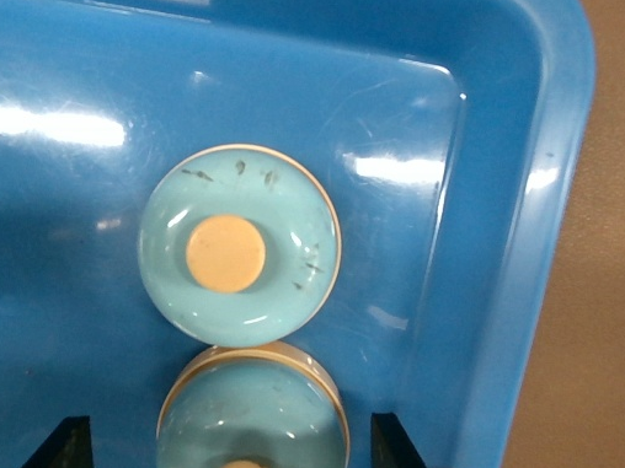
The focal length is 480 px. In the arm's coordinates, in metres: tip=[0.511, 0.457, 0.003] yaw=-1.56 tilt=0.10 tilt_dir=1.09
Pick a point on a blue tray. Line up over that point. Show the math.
Blue tray: at (53, 79)
Where the gripper would land: (231, 423)
Gap right in the image ~ -0.059 m
Gap up in the image ~ 0.119 m
Image right, in the arm's axes = (cos(yaw), sin(yaw)) = (cos(-1.56), sin(-1.56)) = (0.011, -1.000)
Image up, in the arm's axes = (-sin(yaw), cos(yaw)) = (1.000, 0.011)
Move = gap right * image right + gap up * image up = -0.059 * (0.011, -1.000) + 0.119 * (1.000, 0.011) = (0.118, 0.060) m
Goal = tip + move = (0.511, 0.457) + (0.118, 0.060) = (0.629, 0.517) m
Length of the move = sqrt(0.118**2 + 0.060**2) = 0.132 m
Already lined up (within 0.02 m)? 0.132 >= 0.02, so no
